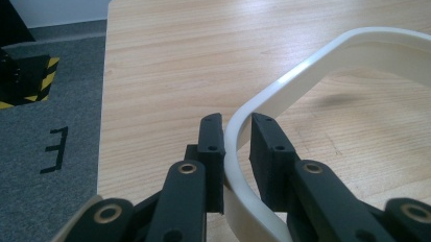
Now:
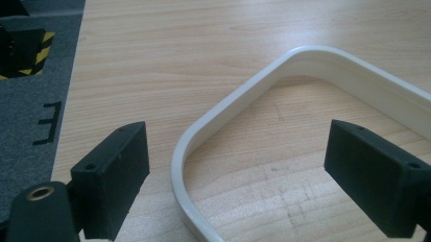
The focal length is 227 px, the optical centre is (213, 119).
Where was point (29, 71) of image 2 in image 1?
[35, 97]
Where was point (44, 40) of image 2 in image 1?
[49, 66]
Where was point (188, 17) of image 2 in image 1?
[215, 43]
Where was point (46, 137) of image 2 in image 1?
[53, 164]
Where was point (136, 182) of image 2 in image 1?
on the gripper
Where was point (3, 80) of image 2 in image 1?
[9, 108]
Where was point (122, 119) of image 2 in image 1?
[164, 163]
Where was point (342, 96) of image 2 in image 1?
[399, 122]
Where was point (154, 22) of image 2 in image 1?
[181, 50]
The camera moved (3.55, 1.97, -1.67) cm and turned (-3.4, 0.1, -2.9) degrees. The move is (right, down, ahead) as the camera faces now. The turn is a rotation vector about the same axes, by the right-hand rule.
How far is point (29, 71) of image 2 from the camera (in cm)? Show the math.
Match in image 1: (35, 97)
Lens distortion: small
Corrected for the turn = (35, 97) rotated by (3.4, -0.1, 2.9) degrees = (34, 74)
Parallax in x = 34 − 29 = 5 px, too small to triangulate
Depth ≈ 100.9 cm
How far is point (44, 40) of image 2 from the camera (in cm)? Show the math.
Match in image 1: (49, 66)
Lens distortion: small
Corrected for the turn = (49, 66) rotated by (3.4, -0.1, 2.9) degrees = (49, 43)
Parallax in x = 49 − 44 = 5 px, too small to triangulate
Depth ≈ 113.3 cm
